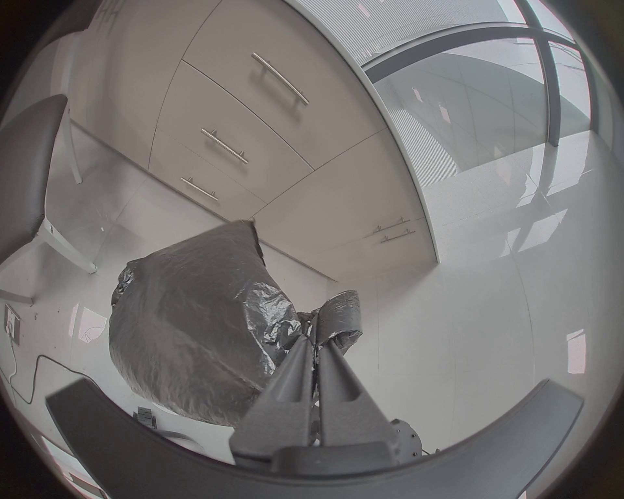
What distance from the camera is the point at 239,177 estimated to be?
0.481 meters

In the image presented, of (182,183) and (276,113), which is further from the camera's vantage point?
(182,183)

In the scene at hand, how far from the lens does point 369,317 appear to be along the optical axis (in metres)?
0.937

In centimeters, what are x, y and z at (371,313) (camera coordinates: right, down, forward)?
(35.9, 38.0, 93.6)

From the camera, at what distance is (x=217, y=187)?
0.523 meters

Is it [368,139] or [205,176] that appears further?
[205,176]

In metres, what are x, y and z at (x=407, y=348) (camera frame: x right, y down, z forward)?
(0.491, 0.508, 0.716)

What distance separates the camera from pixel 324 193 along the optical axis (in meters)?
0.514

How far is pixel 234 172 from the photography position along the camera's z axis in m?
0.467

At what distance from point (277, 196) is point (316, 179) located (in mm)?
151

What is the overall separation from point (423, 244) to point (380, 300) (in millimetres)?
421

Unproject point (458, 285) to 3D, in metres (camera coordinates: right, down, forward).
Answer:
(0.741, 0.182, 0.673)

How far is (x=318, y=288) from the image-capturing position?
1188 millimetres

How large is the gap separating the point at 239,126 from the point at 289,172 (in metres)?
0.185

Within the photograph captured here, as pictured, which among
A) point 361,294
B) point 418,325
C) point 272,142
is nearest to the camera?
point 272,142

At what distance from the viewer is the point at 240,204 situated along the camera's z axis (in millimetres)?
592

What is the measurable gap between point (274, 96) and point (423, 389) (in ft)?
3.959

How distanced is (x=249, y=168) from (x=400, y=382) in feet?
3.710

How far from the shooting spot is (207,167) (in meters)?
0.447

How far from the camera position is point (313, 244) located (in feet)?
2.606

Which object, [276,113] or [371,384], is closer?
[276,113]

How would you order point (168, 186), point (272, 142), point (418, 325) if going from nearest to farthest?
point (272, 142) < point (168, 186) < point (418, 325)

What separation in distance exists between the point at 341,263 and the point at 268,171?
63.8cm
